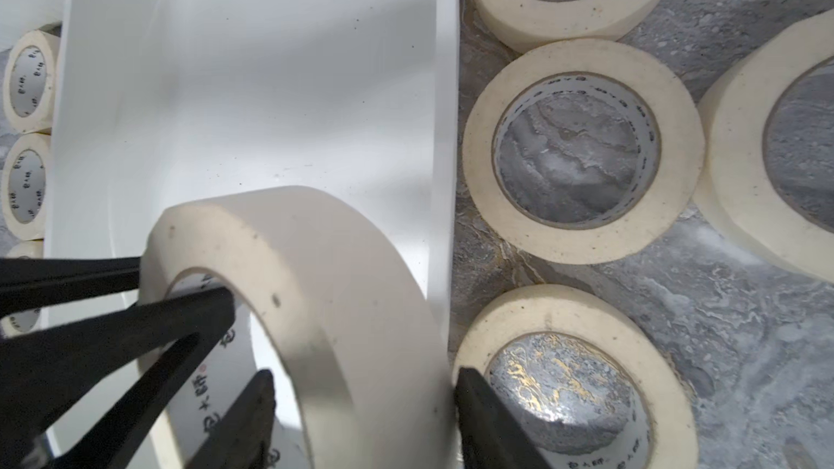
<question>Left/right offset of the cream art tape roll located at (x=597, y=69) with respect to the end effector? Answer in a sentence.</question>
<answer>To line the gripper up with the cream art tape roll located at (x=597, y=69), it needs to move 5 in to the right.</answer>
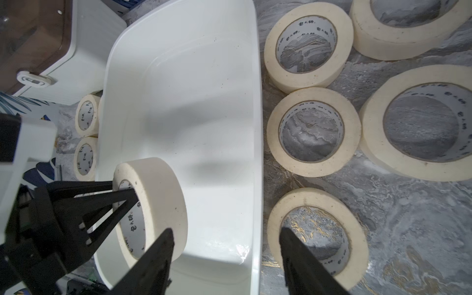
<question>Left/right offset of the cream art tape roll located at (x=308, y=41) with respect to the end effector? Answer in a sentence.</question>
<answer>To line the gripper up with the cream art tape roll located at (x=308, y=41), it needs to move 5 in to the right.</answer>
